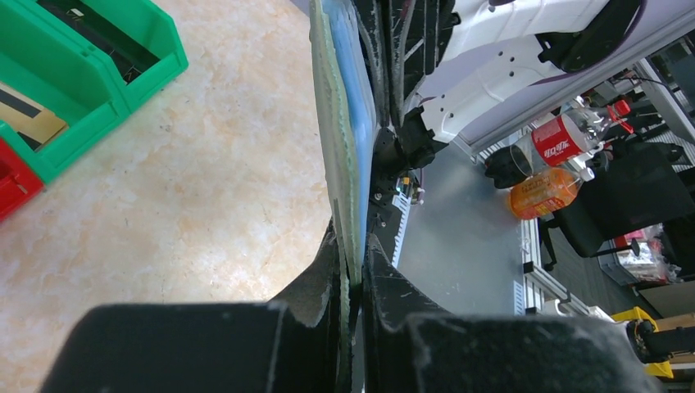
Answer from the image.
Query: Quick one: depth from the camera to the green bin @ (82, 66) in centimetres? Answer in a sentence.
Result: In camera coordinates, the green bin @ (82, 66) has a depth of 36.5 cm.
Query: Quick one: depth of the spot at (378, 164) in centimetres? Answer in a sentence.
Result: In camera coordinates, the spot at (378, 164) has a depth of 67.5 cm.
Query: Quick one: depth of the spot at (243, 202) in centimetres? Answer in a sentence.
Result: In camera coordinates, the spot at (243, 202) has a depth of 48.9 cm.
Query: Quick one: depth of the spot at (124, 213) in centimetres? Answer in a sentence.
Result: In camera coordinates, the spot at (124, 213) has a depth of 39.3 cm.
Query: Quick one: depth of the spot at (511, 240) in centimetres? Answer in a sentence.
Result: In camera coordinates, the spot at (511, 240) has a depth of 90.0 cm.
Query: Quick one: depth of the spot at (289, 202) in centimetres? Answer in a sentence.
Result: In camera coordinates, the spot at (289, 202) has a depth of 53.7 cm.
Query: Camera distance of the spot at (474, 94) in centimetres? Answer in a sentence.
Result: The distance between the lens and the spot at (474, 94) is 52.3 cm.
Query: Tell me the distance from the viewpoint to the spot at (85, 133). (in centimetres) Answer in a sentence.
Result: In this image, the depth of the spot at (85, 133) is roughly 36.6 cm.
